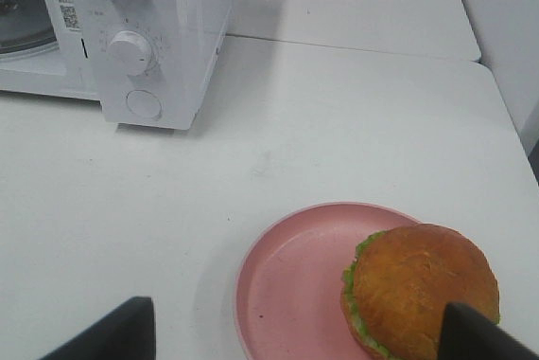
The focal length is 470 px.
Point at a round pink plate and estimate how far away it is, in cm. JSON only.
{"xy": [293, 314], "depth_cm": 38.8}
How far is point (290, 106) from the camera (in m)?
0.582
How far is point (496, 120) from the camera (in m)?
0.593
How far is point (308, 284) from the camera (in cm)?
40.8
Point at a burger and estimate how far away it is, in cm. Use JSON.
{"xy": [420, 288], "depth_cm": 30.6}
